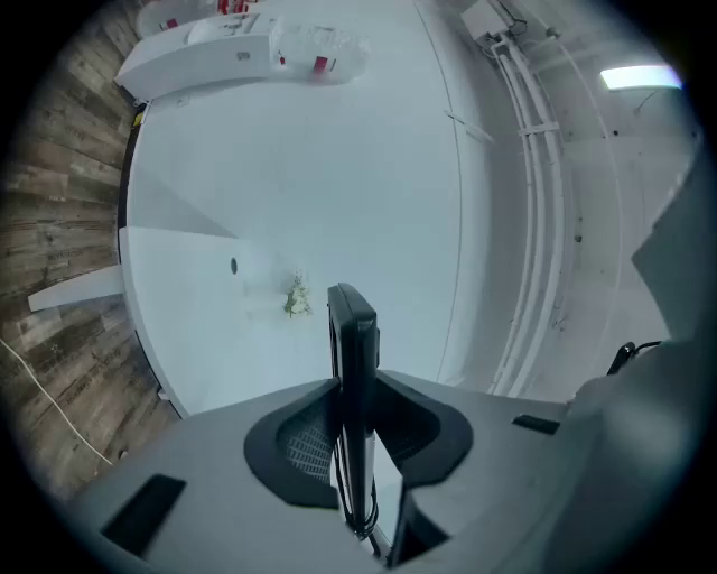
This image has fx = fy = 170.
**Which is farther from the spot the photo was taken from, pixel (458, 197) or pixel (283, 186)?**
Pixel (458, 197)

**Give me the depth of pixel (355, 264). Give it in inches. Roughly is fine. Write numbers in words.**
Thirty-six inches

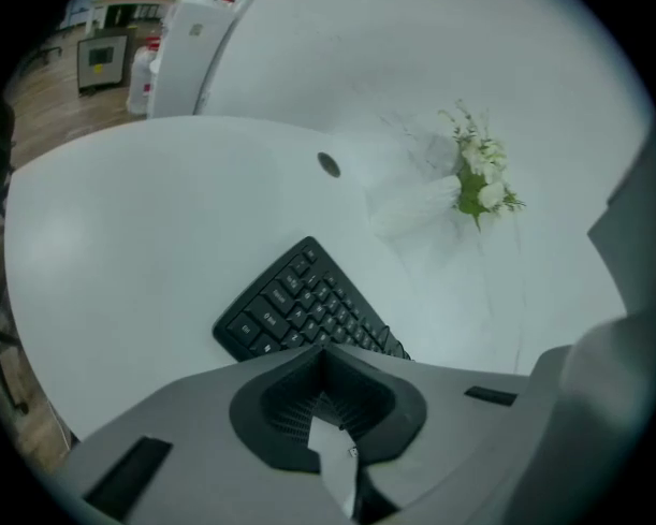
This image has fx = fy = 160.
**Which is farther from the spot the photo was taken from, pixel (423, 160) or pixel (446, 290)?**
Pixel (446, 290)

**Give me the depth of pixel (436, 194). Give it in inches. Roughly is fine. Write numbers in words.**
Ten inches

